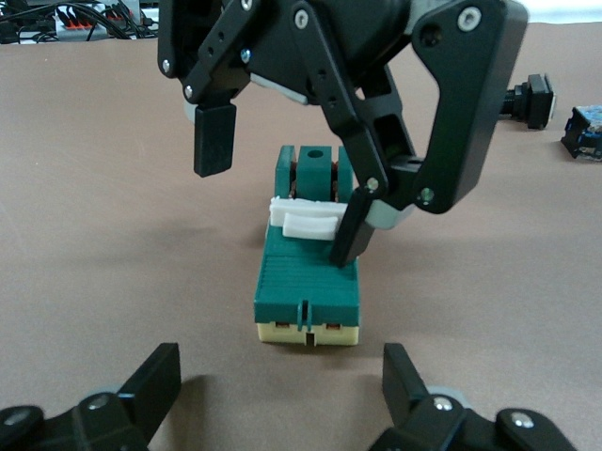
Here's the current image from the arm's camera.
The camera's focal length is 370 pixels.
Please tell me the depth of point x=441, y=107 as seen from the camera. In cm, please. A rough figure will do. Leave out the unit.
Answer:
11
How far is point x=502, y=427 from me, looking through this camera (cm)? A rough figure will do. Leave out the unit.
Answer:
10
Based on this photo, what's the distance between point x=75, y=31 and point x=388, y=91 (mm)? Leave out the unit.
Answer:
913
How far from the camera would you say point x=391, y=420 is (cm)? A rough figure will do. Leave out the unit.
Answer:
14
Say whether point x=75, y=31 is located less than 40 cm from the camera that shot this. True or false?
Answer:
false
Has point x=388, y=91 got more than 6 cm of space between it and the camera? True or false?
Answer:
true
